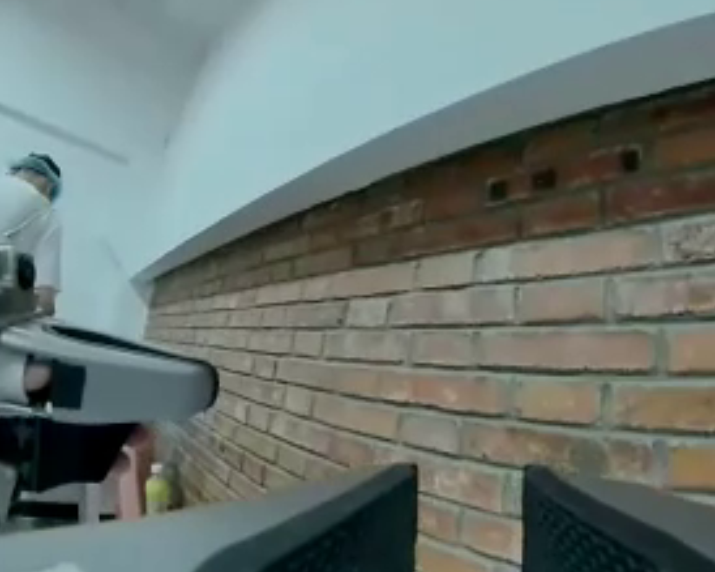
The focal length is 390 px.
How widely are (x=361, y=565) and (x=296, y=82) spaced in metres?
0.996

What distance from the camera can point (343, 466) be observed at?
662 millimetres

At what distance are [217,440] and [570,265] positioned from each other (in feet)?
3.451

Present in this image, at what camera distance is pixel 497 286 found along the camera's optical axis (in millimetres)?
501

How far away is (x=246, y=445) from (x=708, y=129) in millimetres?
1088

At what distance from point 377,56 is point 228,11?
2.368 metres

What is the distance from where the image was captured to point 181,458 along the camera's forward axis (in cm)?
134.9

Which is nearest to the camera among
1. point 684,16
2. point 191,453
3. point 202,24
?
point 684,16

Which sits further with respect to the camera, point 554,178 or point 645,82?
point 554,178

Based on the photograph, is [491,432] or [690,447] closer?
[690,447]

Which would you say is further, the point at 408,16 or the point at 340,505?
the point at 408,16

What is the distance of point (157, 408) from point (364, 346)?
51.9 centimetres

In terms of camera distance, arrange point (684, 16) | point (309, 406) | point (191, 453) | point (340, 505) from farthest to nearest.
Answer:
point (191, 453), point (309, 406), point (684, 16), point (340, 505)

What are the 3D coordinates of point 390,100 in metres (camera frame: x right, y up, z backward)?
(0.039, 0.275, -0.560)

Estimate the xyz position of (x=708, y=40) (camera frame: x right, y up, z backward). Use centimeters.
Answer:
(31.7, 24.2, -24.0)

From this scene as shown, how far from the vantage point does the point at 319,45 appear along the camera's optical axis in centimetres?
87.0

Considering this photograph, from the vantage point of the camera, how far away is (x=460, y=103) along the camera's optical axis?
0.448m

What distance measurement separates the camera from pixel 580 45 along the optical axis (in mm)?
319

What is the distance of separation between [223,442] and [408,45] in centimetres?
104.7

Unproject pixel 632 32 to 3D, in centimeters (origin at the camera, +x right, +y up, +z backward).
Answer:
(24.7, 24.8, -27.5)

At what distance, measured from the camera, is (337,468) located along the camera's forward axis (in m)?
0.673

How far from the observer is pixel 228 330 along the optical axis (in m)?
1.222

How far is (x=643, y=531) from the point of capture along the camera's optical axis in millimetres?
53
